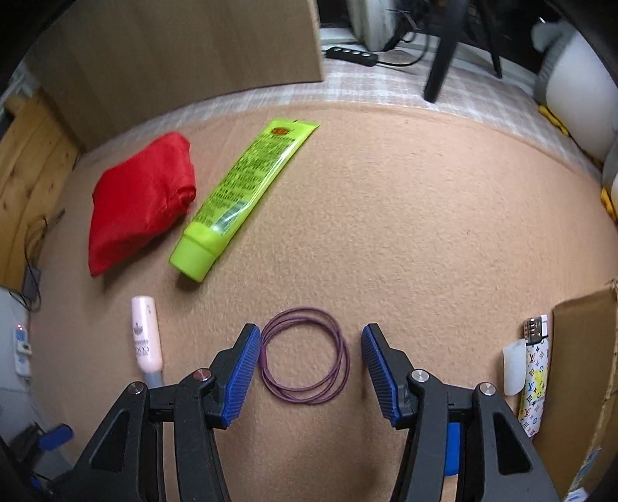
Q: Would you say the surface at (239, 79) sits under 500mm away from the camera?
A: Yes.
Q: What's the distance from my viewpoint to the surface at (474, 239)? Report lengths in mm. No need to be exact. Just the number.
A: 127
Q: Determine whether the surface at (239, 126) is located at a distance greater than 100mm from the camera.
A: Yes.
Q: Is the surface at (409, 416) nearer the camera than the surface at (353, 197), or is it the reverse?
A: surface at (409, 416)
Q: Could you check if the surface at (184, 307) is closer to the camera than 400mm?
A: Yes.
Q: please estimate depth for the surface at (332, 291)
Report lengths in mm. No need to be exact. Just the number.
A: 137
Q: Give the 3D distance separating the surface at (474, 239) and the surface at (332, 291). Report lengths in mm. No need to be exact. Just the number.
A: 99
